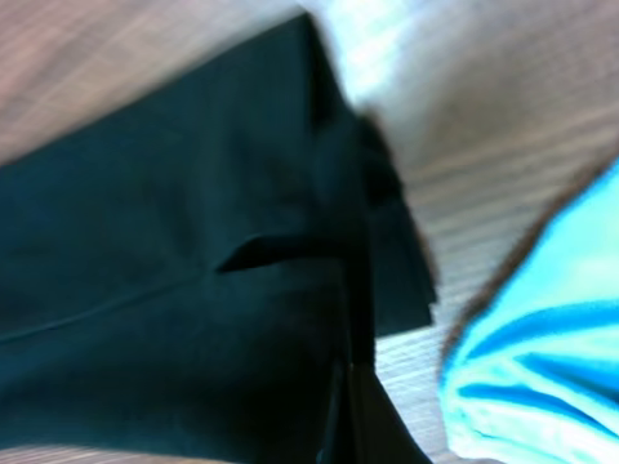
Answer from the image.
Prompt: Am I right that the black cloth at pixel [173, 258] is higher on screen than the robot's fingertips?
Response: yes

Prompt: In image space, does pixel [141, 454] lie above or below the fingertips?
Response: below

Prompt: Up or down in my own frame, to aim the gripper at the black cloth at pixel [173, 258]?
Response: down

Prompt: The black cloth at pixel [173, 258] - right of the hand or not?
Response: no

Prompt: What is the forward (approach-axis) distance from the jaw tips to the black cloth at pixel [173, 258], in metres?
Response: 0.124 m

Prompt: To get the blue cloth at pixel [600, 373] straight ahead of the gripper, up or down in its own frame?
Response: down

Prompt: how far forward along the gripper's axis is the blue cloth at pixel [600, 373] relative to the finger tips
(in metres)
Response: 0.088 m

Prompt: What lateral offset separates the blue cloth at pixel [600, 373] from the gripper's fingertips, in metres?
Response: right: 0.128 m

